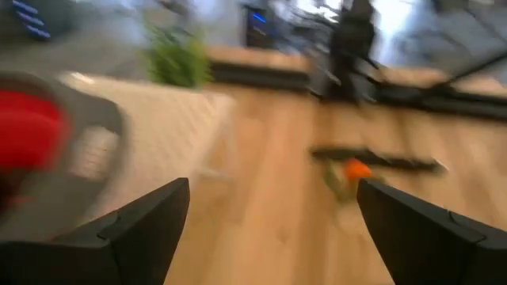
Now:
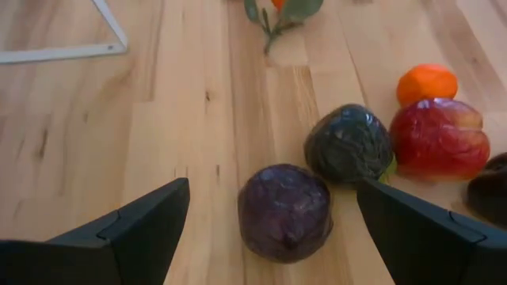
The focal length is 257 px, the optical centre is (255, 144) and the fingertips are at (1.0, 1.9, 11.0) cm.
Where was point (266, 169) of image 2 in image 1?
out of view
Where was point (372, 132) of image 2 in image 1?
out of view
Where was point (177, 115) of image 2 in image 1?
[254, 244]
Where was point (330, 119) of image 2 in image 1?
out of view
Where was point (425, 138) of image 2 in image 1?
out of view
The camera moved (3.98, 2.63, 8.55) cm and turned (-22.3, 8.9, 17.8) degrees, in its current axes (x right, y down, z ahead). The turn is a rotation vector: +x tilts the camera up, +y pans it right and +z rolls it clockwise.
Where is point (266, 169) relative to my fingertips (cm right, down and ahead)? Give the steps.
Match in image 1: out of view, so can't triangulate
Depth ~ 17.0 cm
Right of the camera = (x - centre x) * depth / focal length = (266 - 255) * 17.0 / 257 = 0.7 cm
Down from the camera = (y - centre y) * depth / focal length = (169 - 144) * 17.0 / 257 = 1.7 cm
From the fingertips = (right, down, depth) - fingertips = (0.7, 1.7, 17.0) - (1.0, 1.9, 11.0) = (-0.3, -0.2, 6.0) cm
Between the fingers? no
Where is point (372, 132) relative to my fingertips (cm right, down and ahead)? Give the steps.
Match in image 1: out of view, so can't triangulate
Depth ~ 16.5 cm
Right of the camera = (x - centre x) * depth / focal length = (372 - 255) * 16.5 / 257 = 7.5 cm
Down from the camera = (y - centre y) * depth / focal length = (132 - 144) * 16.5 / 257 = -0.8 cm
From the fingertips = (right, down, depth) - fingertips = (7.5, -0.8, 16.5) - (1.0, 1.9, 11.0) = (6.5, -2.7, 5.5) cm
Between the fingers? no
